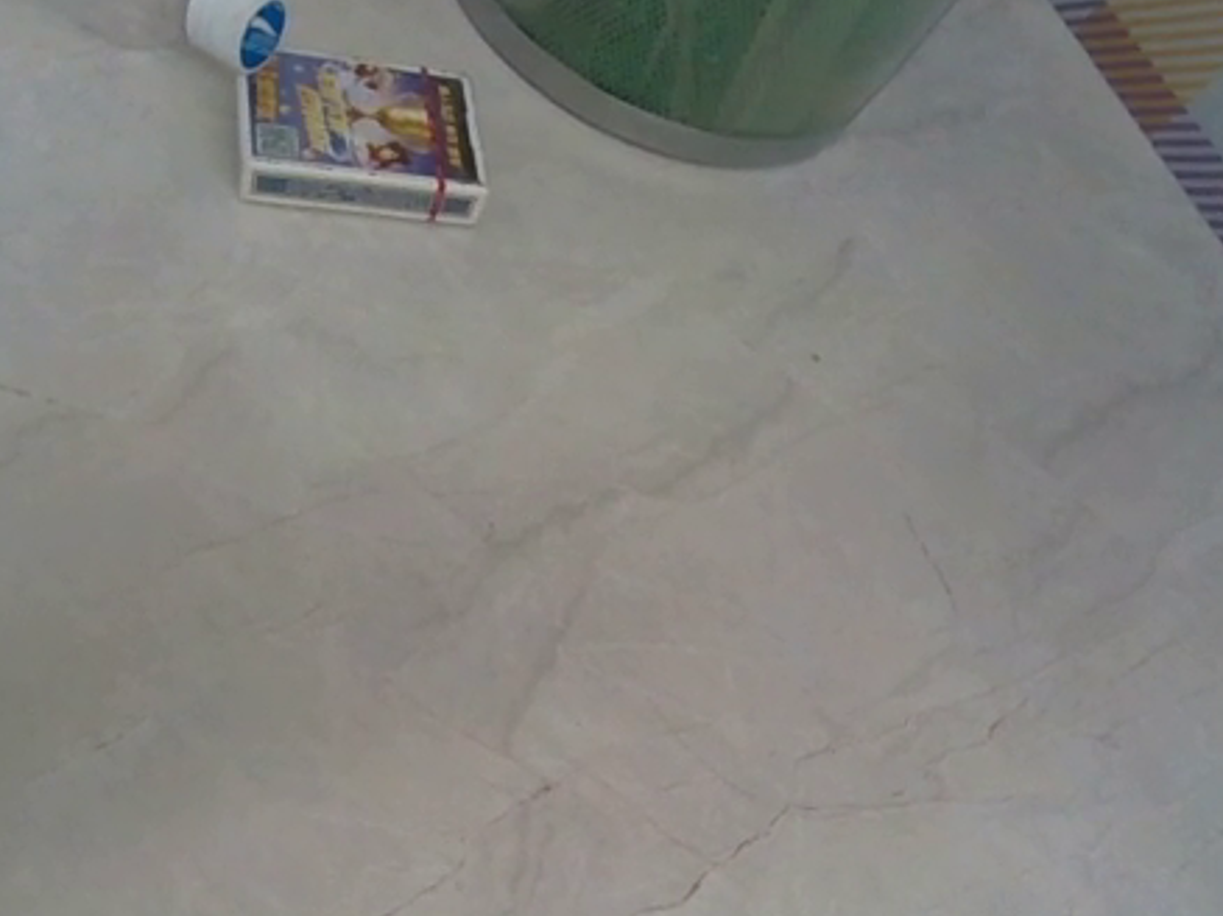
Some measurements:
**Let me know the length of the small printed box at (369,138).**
around 8.6 cm

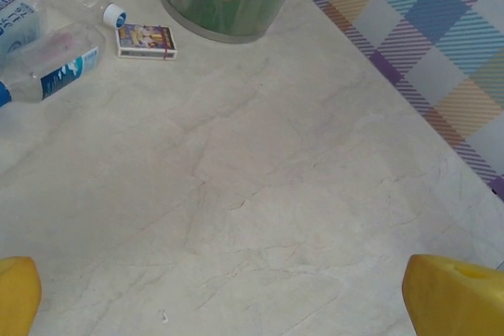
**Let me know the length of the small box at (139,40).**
around 8.6 cm

